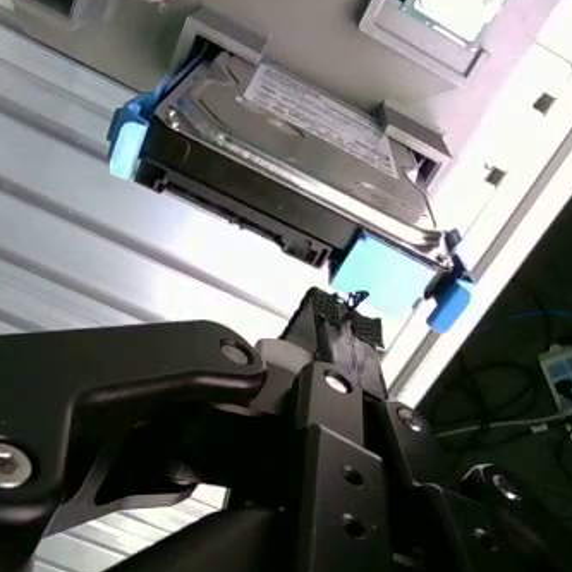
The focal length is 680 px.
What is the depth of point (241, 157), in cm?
19.3
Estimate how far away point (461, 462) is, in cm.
146.3
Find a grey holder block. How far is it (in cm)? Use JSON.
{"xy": [450, 60], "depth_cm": 29.9}
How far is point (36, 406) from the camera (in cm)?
8.1
